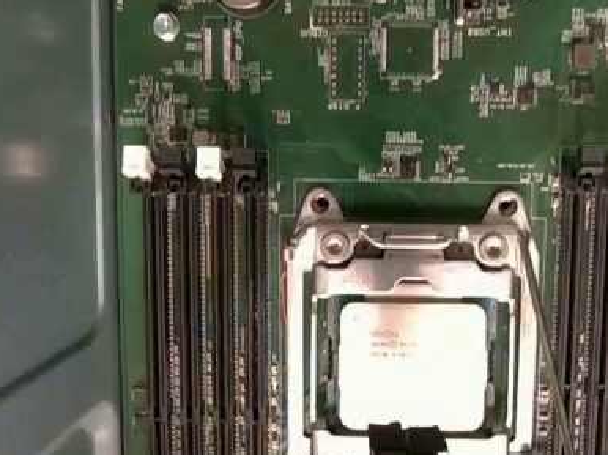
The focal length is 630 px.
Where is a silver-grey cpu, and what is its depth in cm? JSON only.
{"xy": [411, 364], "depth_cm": 18.4}
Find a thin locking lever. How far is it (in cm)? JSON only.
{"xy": [545, 358], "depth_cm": 18.9}
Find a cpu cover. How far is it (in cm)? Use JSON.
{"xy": [408, 266], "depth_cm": 18.2}
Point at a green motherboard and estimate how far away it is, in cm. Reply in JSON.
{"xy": [385, 57], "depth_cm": 18.4}
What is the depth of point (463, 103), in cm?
18.4
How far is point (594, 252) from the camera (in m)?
0.184
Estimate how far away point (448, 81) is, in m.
0.184
